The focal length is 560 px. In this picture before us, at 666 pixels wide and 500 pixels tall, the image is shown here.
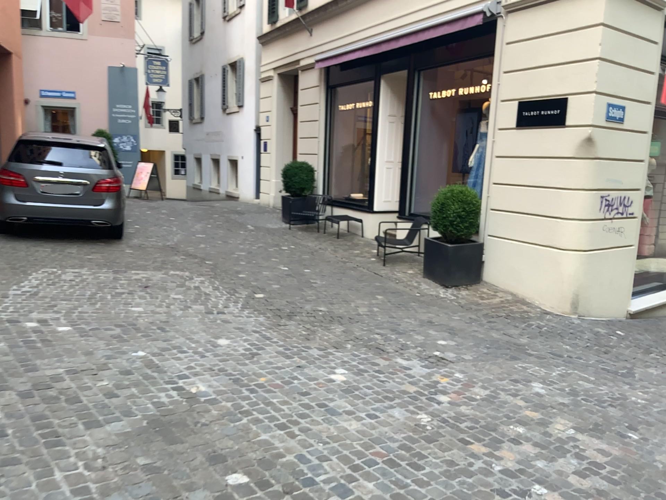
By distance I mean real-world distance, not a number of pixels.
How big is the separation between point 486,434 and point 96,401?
2298mm

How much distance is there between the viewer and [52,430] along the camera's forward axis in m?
2.78

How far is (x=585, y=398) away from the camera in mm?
4301

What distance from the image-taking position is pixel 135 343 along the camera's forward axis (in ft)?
13.9

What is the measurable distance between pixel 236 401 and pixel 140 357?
3.17 feet

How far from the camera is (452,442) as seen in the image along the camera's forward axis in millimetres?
3240

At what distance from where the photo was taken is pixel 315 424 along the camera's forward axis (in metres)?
3.23

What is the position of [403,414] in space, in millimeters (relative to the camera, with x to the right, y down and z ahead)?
(481, 1040, 3566)

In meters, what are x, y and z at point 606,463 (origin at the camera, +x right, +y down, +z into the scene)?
(1.62, 1.24, 3.26)

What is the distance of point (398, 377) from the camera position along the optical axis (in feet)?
13.9

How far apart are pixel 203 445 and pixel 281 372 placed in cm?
124

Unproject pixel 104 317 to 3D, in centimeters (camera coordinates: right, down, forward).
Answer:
(-193, 58, 485)

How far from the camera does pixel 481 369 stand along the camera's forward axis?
15.5 feet

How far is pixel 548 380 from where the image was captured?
464 centimetres

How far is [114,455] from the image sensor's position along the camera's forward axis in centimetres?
260
